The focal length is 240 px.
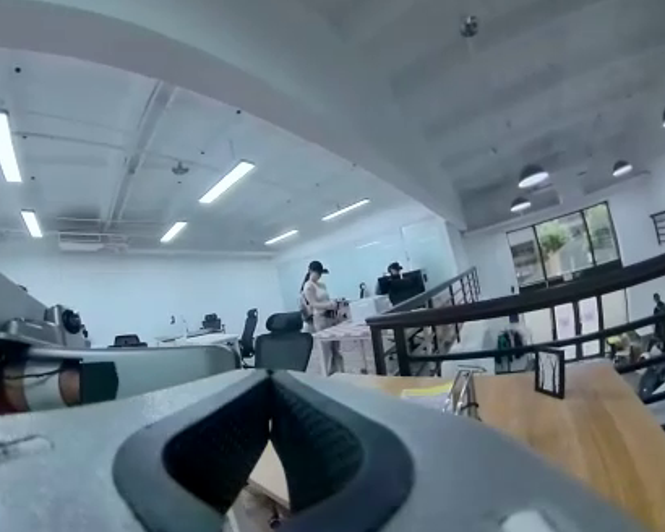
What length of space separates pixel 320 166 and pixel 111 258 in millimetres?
4809

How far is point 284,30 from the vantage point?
113.3cm

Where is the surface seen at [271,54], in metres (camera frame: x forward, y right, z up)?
(0.957, -0.254, 1.074)

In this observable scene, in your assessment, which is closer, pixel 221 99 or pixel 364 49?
pixel 221 99

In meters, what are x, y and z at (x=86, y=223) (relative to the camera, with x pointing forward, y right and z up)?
(3.265, -4.813, 0.794)

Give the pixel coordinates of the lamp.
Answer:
[463, 391]

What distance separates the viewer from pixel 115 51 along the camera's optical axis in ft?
1.476

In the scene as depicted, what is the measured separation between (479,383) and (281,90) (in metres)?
1.491

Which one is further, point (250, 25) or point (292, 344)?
point (292, 344)

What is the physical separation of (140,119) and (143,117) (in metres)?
0.095

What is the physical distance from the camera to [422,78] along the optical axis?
9.310 ft

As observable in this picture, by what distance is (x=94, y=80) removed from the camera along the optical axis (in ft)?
3.870

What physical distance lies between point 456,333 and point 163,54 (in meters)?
4.060

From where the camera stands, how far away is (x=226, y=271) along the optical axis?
5.705 meters

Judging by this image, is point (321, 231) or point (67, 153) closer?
point (67, 153)

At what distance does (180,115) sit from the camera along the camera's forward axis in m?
2.262

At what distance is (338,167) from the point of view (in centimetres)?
479.4

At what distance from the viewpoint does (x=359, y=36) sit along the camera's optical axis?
1991 mm
